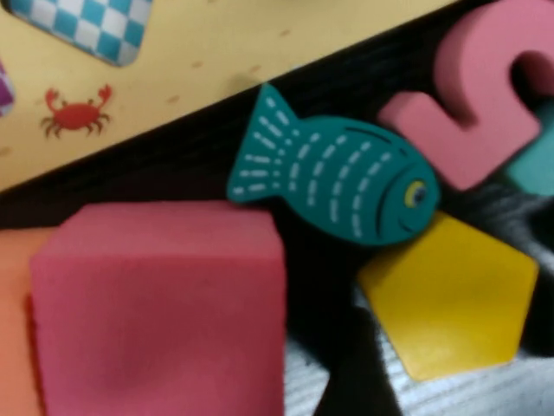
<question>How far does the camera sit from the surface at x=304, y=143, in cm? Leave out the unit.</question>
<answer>10.0</answer>
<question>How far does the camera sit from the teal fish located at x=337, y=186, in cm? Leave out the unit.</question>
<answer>10.2</answer>
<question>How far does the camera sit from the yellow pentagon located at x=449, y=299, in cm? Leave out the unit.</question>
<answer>11.5</answer>
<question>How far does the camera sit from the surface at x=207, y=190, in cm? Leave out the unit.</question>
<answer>10.8</answer>
